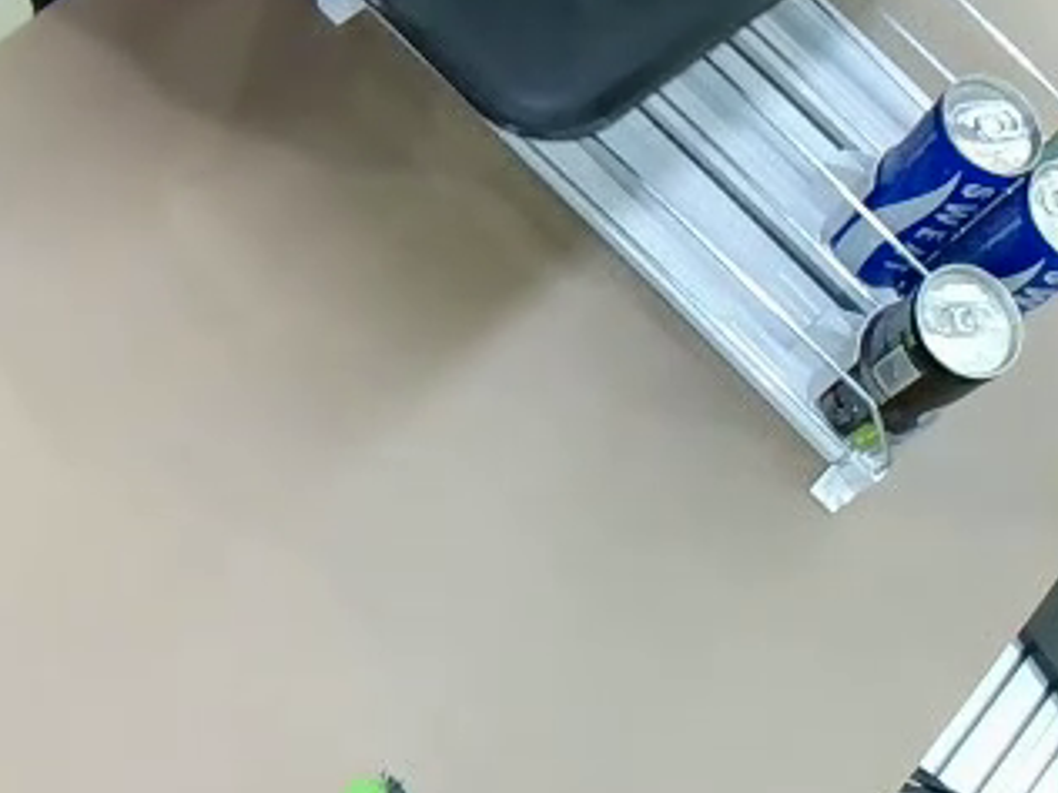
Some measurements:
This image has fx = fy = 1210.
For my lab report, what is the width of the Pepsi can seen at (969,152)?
approximately 1.9 in
